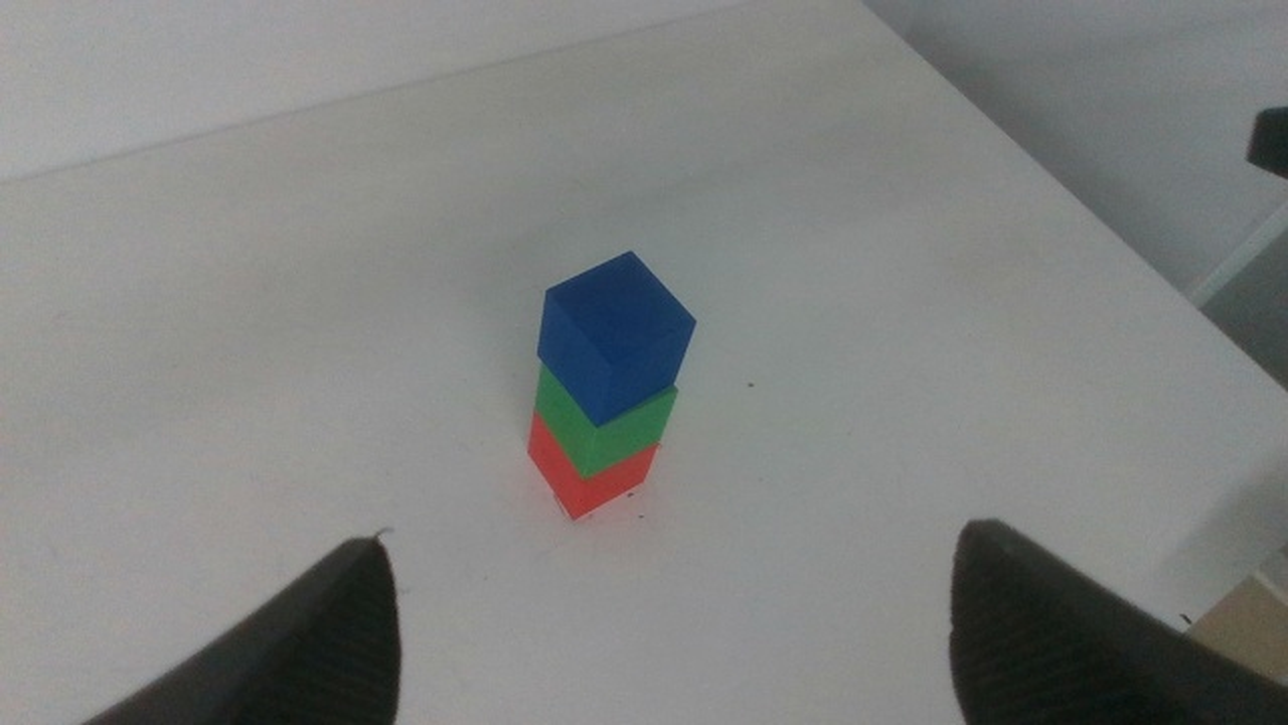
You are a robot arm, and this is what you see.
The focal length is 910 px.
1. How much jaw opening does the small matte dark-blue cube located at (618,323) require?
Approx. 68 mm
